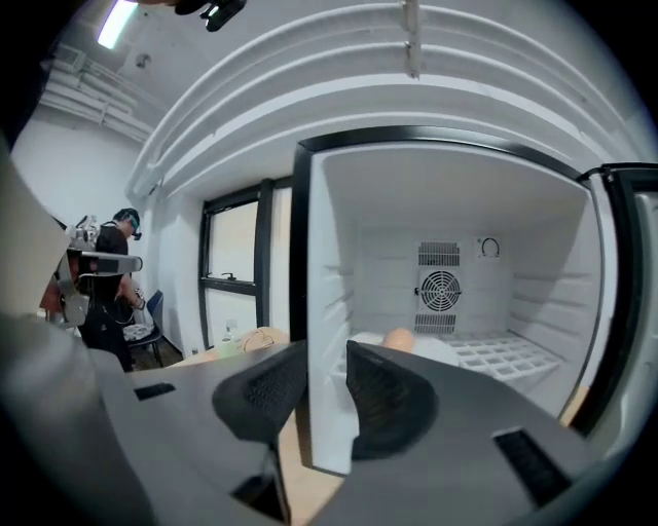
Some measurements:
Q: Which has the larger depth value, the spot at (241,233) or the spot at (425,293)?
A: The spot at (241,233)
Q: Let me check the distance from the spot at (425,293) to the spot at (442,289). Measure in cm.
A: 3.7 cm
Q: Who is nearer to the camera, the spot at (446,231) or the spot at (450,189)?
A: The spot at (450,189)
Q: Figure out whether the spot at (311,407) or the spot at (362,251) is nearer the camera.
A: The spot at (311,407)
